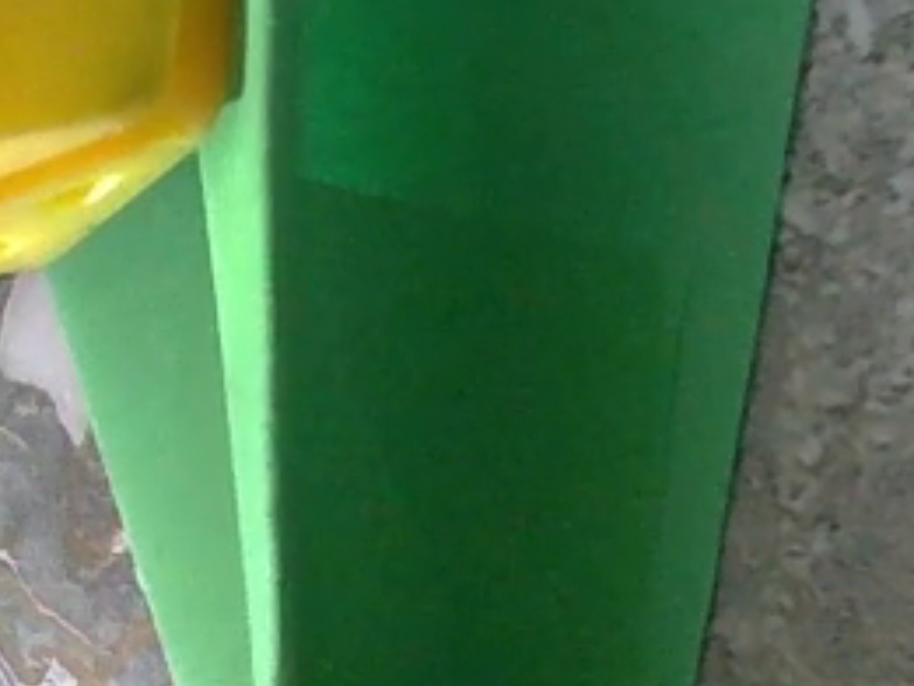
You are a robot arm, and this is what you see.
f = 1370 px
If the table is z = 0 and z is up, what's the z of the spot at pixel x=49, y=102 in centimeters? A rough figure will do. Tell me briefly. It's 4 cm up.
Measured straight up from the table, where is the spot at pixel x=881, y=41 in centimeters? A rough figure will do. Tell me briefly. Its height is 0 cm.
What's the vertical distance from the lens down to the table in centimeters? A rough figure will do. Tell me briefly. It's 7 cm up.
